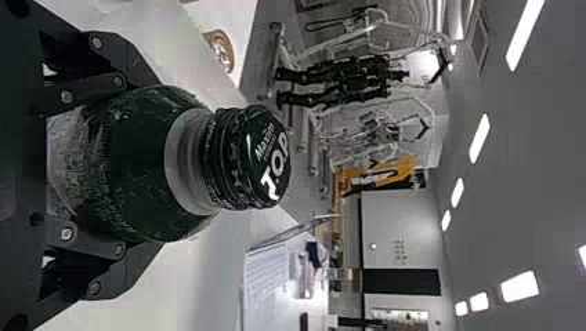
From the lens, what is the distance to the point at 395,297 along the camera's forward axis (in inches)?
274.75

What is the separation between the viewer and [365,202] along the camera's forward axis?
25.239ft

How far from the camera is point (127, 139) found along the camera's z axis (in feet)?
0.332
